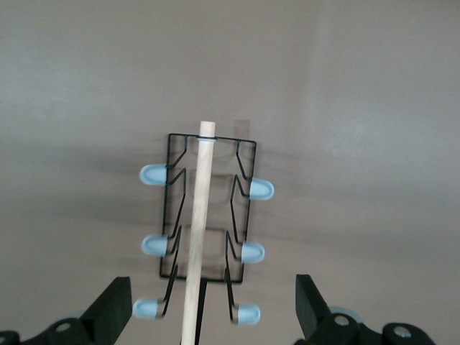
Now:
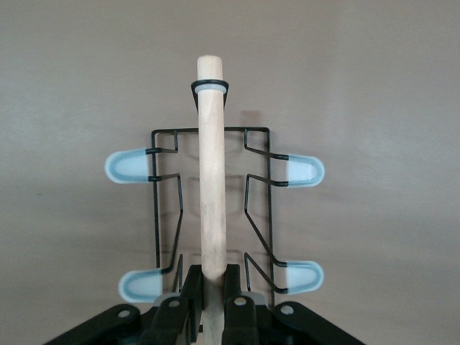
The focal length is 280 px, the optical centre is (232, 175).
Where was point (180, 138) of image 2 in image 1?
[188, 140]
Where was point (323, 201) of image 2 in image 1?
[295, 190]
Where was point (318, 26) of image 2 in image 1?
[297, 53]
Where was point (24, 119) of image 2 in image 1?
[69, 124]
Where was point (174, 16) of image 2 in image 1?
[183, 44]
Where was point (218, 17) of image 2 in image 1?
[218, 45]
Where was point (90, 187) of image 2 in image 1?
[120, 176]
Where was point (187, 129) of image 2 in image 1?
[194, 135]
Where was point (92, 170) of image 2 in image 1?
[121, 164]
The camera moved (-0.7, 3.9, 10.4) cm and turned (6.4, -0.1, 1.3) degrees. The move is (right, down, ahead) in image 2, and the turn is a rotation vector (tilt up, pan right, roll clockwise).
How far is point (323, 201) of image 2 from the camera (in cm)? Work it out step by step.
Match in image 1: (295, 190)
Lens distortion: small
Corrected for the turn = (295, 190) rotated by (-6.4, 0.1, -1.3) degrees = (297, 220)
Parallax in x = 297 - 323 = -26 px
Pixels from centre = 297 - 232 = 65 px
Depth = (focal length * move right - pixels from centre * move ahead) / parallax = (280 * (-0.7) - 65 * 10.4) / (-26) = (-196 - 676) / (-26) = -872 / (-26) = 33.5 cm
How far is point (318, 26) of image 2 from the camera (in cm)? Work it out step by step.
Match in image 1: (297, 53)
Lens distortion: small
Corrected for the turn = (297, 53) rotated by (-6.4, 0.1, -1.3) degrees = (293, 87)
Parallax in y = 87 - 26 = 61 px
Pixels from centre = 87 - 175 = -88 px
Depth = (focal length * move down - pixels from centre * move ahead) / parallax = (280 * 3.9 - (-88) * 10.4) / 61 = (1092 - (-915.2)) / 61 = 2007.2 / 61 = 32.9 cm
